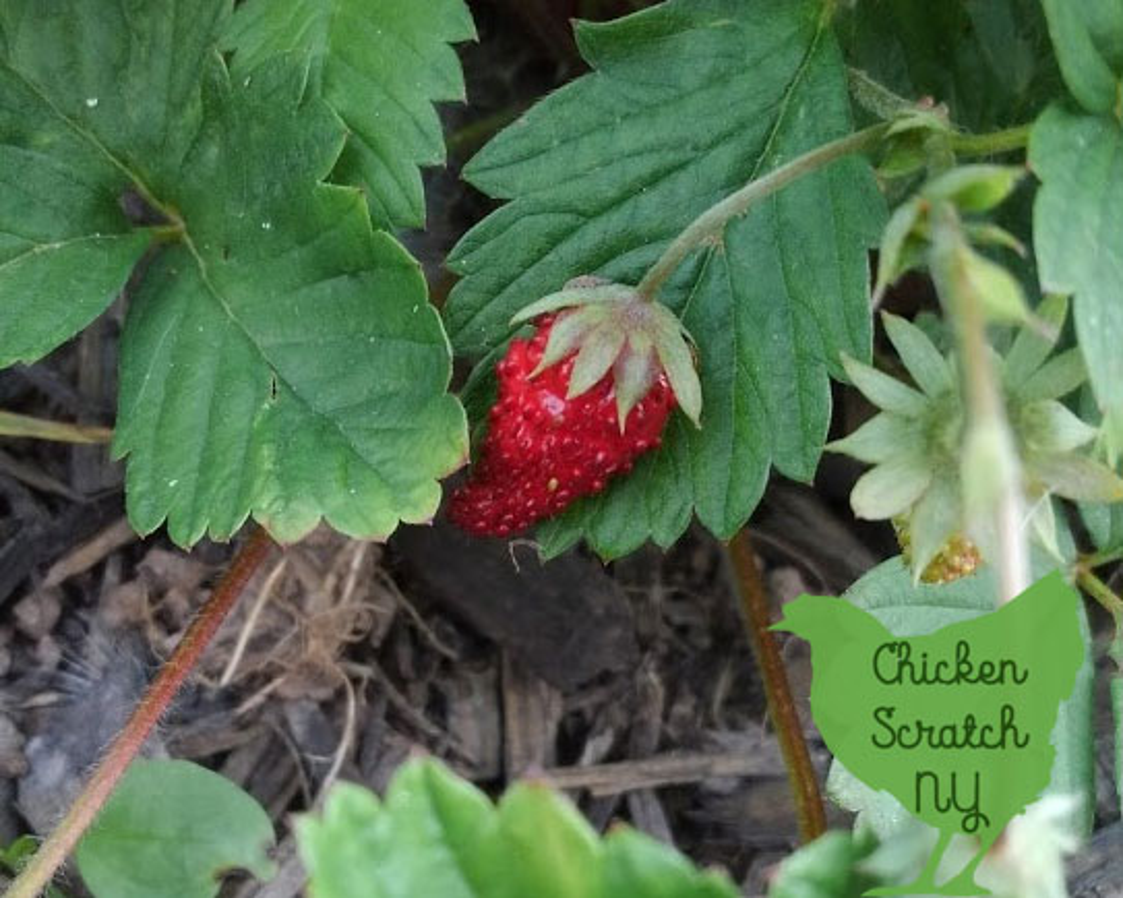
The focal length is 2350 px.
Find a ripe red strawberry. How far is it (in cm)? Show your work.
Pixel: (573, 408)
Edge pixels: (470, 530), (660, 307)
Span in the image = √((660 - 470)² + (530 - 307)²) = 293 px
Actual span ≈ 2.0 cm
Distance from the camera = focal length · actual span / span in the image = 2350 · 2.0 / 293 = 16.0 cm
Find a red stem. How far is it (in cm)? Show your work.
Pixel: (778, 687)
Edge pixels: (737, 534), (815, 836)
Span in the image = √((815 - 737)² + (836 - 534)²) = 312 px
Actual span ≈ 2.5 cm
Distance from the camera = focal length · actual span / span in the image = 2350 · 2.5 / 312 = 18.8 cm
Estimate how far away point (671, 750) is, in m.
0.21
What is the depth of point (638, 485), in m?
0.17
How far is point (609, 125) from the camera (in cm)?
17.1
